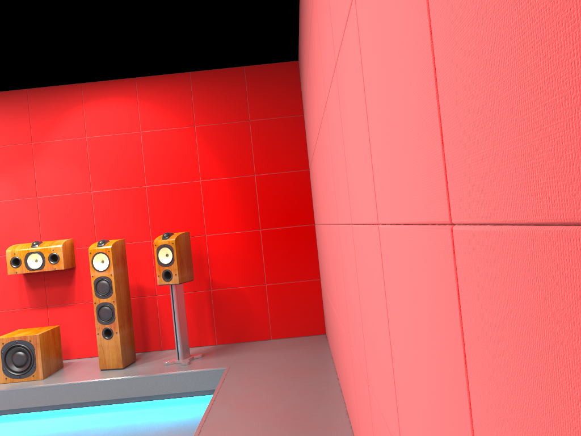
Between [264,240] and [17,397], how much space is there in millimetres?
2283

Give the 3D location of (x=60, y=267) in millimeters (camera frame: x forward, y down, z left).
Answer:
(4355, 425, 1986)

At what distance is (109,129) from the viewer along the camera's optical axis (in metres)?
4.60

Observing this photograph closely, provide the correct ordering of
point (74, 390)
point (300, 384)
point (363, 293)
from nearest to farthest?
point (363, 293), point (300, 384), point (74, 390)

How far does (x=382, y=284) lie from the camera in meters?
1.09

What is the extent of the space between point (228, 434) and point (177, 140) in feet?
9.26

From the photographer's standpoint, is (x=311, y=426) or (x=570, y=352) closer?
(x=570, y=352)

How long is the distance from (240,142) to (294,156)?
1.69ft

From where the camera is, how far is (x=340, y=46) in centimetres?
141

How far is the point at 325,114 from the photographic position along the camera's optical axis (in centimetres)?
216

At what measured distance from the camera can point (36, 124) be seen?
4603mm

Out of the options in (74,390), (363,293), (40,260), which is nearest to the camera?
(363,293)

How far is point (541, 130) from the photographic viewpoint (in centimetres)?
34

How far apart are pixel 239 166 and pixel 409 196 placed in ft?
12.8

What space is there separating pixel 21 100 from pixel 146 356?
2.59m

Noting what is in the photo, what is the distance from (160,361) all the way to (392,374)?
3448mm

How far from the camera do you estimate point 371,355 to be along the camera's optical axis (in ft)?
4.63

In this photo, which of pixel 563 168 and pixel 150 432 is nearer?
pixel 563 168

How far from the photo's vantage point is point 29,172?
4.60m

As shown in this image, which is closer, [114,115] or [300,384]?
[300,384]

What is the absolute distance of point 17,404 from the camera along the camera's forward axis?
3783mm

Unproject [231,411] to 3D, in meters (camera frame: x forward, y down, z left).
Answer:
(2.85, 1.10, 0.33)

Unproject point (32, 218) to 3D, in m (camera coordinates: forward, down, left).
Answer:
(4.59, 0.00, 2.35)
